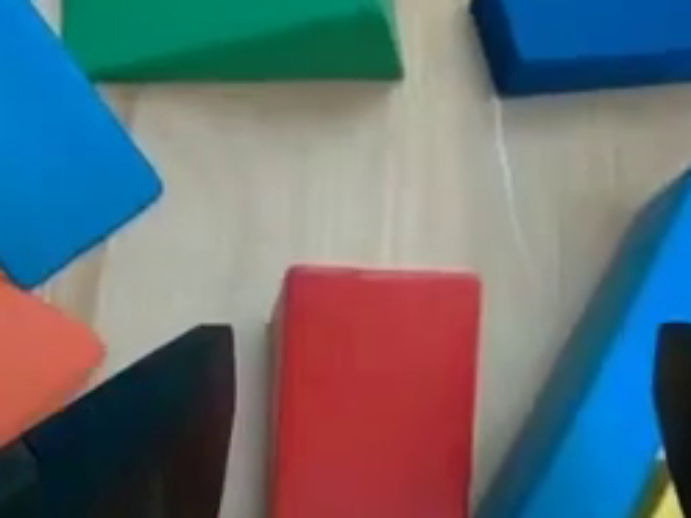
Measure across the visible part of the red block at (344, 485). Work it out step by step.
Real span ≈ 2.8 cm
Endpoints: (275, 483), (467, 489)
Apparent span = sqrt((467 - 275)^2 + (489 - 483)^2) = 192 px
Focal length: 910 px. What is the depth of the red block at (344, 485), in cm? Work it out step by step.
Distance = focal length * real span / apparent span = 910 * 2.8 / 192 = 13.3 cm
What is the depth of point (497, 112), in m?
0.178
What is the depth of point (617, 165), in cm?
17.8
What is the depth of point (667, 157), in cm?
18.1
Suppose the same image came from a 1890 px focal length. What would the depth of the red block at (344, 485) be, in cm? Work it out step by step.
Distance = focal length * real span / apparent span = 1890 * 2.8 / 192 = 27.6 cm
